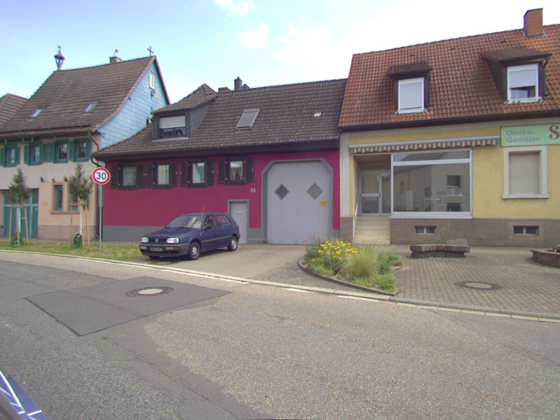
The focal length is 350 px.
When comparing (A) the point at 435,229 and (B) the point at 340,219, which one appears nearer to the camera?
(A) the point at 435,229

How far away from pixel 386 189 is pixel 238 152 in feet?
25.7

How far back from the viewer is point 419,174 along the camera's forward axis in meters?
17.5

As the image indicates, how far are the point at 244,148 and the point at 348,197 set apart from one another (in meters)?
5.03

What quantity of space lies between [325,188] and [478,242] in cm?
622

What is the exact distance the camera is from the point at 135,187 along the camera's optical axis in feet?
59.7

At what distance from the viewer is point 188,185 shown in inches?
676

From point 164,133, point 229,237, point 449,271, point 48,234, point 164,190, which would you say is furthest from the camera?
point 48,234

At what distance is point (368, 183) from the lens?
60.1ft

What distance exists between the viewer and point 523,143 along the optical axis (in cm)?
1251

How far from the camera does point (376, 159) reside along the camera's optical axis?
49.8 ft

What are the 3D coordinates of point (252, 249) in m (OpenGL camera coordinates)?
(-1.09, -1.53, -13.89)

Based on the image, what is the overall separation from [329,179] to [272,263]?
20.9ft

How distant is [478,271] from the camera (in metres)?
7.93

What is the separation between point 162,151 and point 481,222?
46.0 ft

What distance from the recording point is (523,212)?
12.5 metres

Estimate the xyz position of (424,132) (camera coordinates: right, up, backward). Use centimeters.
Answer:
(568, 296, -1366)

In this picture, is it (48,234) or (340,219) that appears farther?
(48,234)

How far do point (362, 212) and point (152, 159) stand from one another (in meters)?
10.6

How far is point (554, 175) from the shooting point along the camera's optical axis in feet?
40.0

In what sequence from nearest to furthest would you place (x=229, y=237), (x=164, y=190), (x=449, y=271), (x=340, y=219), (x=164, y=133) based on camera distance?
(x=449, y=271)
(x=229, y=237)
(x=340, y=219)
(x=164, y=190)
(x=164, y=133)

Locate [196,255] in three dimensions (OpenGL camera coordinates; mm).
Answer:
(-2550, -1358, -10726)
